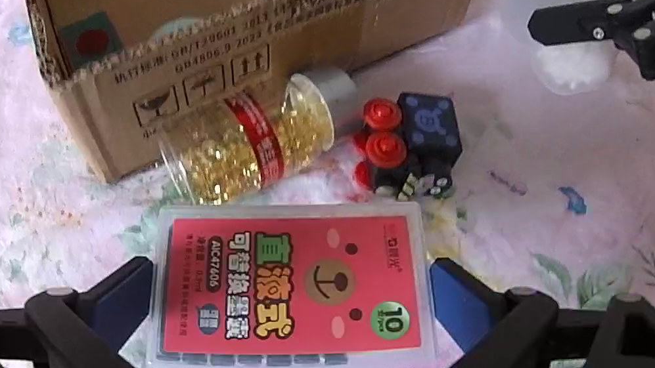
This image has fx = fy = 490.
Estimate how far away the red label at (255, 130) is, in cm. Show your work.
Actual span ≈ 4.2 cm
Opposite edges: (239, 93), (277, 180)
Apparent span = sqrt((277 - 239)^2 + (180 - 93)^2) = 95 px
Depth = focal length * actual span / apparent span = 490 * 4.2 / 95 = 21.7 cm
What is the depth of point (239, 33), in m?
0.20
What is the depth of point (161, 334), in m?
0.13
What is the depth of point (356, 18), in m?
0.24
